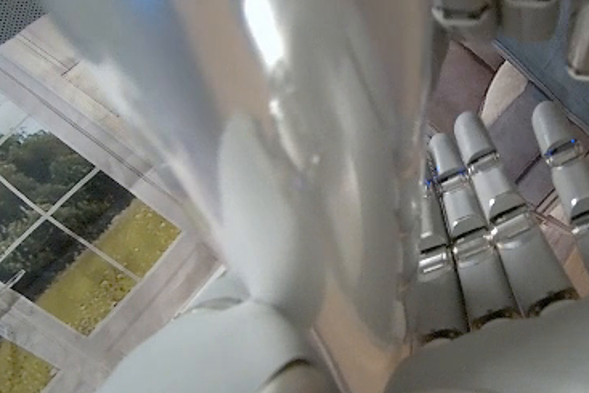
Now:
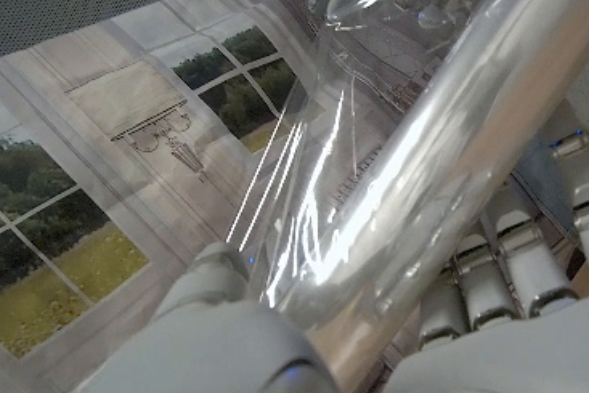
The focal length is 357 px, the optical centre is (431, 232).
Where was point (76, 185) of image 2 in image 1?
[95, 167]
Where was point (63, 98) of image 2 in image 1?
[61, 81]
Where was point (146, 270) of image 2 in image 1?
[180, 240]
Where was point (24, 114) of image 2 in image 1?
[30, 104]
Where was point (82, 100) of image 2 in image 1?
[80, 80]
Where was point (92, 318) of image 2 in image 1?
[141, 292]
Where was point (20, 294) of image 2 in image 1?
[72, 279]
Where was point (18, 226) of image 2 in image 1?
[53, 216]
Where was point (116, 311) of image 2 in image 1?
[162, 283]
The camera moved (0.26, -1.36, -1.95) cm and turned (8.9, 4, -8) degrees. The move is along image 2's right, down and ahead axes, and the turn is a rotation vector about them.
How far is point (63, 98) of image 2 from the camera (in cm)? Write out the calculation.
Same point in image 1: (61, 81)
Lens distortion: small, but non-square pixels can throw off triangulation
Estimated depth ≈ 51.0 cm
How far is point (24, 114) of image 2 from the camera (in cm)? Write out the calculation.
Same point in image 1: (30, 104)
Lens distortion: small, but non-square pixels can throw off triangulation
Estimated depth ≈ 49.2 cm
